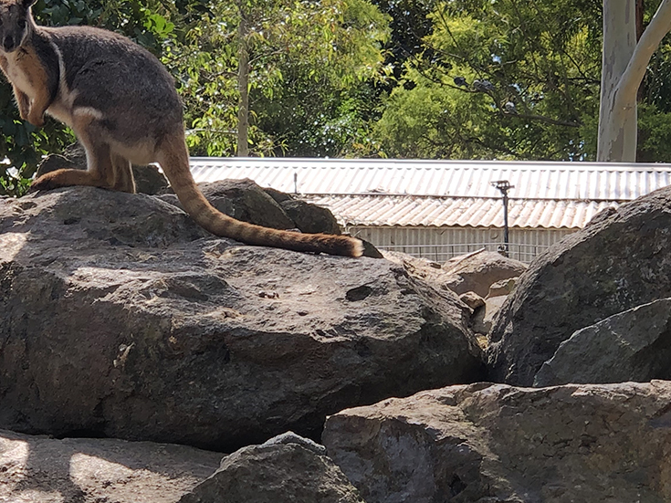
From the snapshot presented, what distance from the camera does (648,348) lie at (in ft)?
31.6

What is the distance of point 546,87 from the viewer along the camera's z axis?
61300 millimetres

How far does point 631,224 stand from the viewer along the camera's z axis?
35.7ft

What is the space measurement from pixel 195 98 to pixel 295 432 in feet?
133

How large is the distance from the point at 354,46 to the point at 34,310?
130 ft

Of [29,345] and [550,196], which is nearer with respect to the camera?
[29,345]

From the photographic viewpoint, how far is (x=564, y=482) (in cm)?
844

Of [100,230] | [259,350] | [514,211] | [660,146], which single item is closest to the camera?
[259,350]

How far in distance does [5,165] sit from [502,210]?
15426mm

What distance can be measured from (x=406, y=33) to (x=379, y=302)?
2394 inches

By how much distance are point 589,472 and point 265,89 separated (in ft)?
155

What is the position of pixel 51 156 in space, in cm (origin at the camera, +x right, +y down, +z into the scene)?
(-162, -54, 1407)

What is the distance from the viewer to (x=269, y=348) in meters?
9.91

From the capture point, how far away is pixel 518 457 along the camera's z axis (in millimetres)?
8680

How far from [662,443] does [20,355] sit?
129 inches

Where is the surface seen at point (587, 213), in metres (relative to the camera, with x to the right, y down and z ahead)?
(3.12, -0.48, 30.85)

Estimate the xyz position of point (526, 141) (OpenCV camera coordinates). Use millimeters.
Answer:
(4829, -2775, 62849)

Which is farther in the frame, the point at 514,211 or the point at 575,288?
the point at 514,211

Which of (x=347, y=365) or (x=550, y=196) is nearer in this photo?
(x=347, y=365)

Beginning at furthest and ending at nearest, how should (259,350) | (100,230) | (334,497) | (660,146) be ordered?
(660,146), (100,230), (259,350), (334,497)

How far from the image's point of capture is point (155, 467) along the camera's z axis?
9386 mm

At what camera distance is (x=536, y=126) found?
205 feet

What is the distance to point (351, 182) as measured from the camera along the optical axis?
34641mm
